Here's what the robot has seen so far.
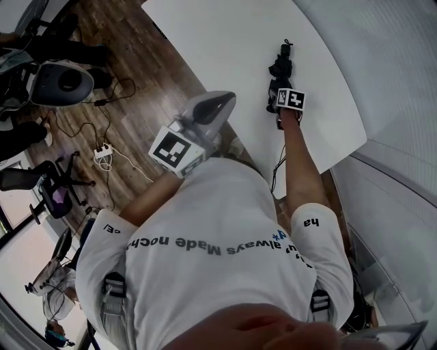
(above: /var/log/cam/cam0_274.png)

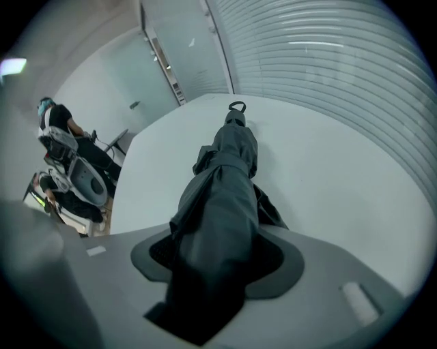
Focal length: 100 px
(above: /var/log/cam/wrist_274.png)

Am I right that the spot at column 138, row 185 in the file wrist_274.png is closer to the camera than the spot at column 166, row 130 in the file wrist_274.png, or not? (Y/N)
Y
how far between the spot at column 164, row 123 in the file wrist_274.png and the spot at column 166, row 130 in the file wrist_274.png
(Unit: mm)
117
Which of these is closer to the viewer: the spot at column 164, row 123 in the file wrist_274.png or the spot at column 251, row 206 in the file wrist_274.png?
spot at column 251, row 206 in the file wrist_274.png
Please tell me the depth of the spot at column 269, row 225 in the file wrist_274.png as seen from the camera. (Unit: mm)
87
